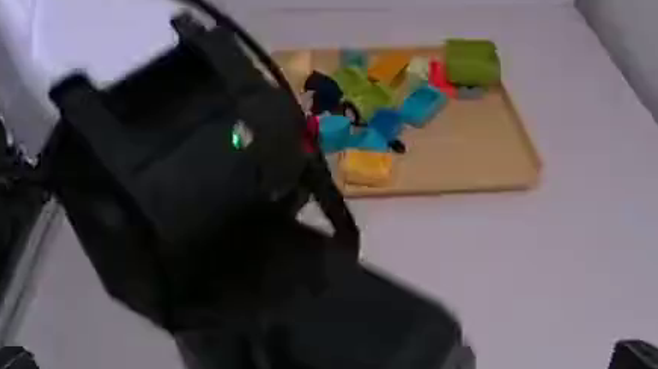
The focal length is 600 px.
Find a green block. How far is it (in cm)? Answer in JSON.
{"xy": [472, 61], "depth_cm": 72.5}
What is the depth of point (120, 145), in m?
0.173
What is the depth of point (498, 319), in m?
0.509
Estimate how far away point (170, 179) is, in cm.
17.7
